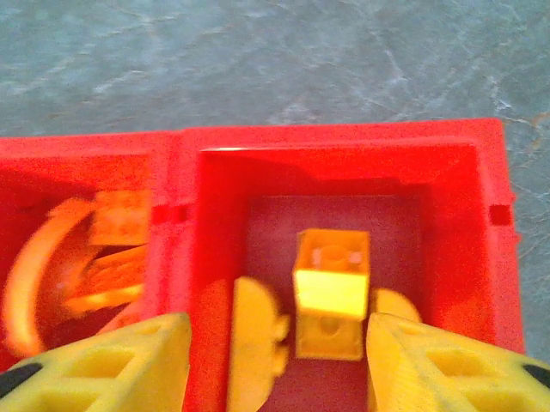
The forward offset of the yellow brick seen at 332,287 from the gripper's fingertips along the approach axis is 48 millimeters.
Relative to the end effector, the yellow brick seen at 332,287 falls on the right.
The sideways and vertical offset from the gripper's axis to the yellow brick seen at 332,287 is 23 millimeters right and 26 millimeters down.
